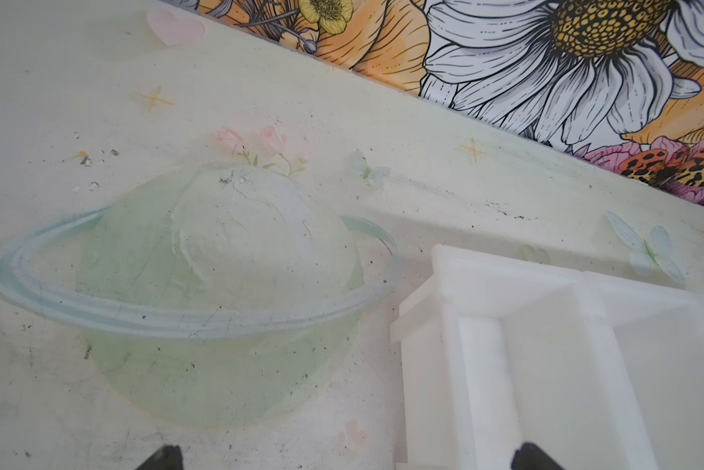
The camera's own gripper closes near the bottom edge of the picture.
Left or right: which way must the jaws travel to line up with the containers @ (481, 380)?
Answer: right
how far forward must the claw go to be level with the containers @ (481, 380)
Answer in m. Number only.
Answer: 0.144
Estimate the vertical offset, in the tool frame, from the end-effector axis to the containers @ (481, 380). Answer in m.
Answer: 0.105 down
